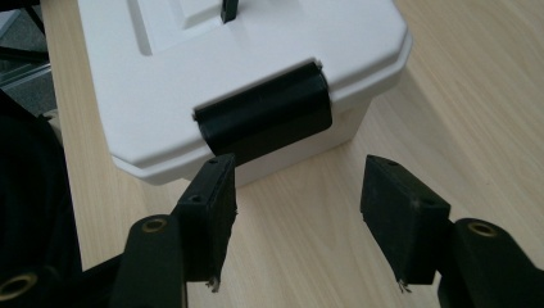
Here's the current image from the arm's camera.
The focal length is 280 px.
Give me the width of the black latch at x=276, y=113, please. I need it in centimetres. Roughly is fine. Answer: Approx. 4 cm.
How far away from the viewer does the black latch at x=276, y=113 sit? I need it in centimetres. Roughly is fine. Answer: Approx. 14 cm.
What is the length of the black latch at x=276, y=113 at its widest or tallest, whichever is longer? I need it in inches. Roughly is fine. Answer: Approx. 3 in.
